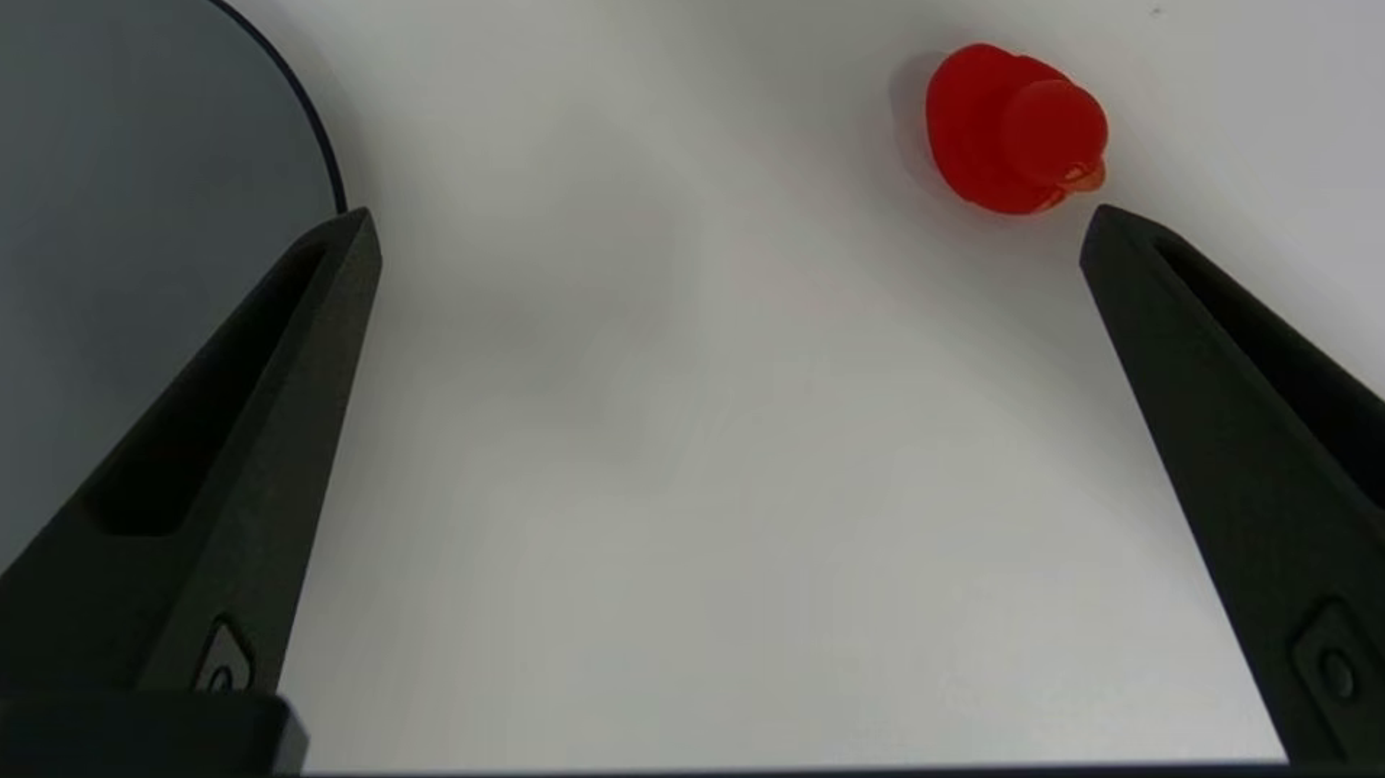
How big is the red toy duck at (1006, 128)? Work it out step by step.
Physical size: about 4.6 cm
Edge pixels: (927, 128), (1106, 128)
Size in pixels = 1106 - 927 = 179 px
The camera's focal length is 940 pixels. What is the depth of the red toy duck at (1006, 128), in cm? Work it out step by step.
Depth = focal length * physical size / size in pixels = 940 * 4.6 / 179 = 24.2 cm
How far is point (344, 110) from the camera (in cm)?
29.5
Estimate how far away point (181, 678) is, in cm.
6.7
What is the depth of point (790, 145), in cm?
28.4
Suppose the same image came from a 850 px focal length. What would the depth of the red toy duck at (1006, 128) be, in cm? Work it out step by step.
Depth = focal length * physical size / size in pixels = 850 * 4.6 / 179 = 21.8 cm
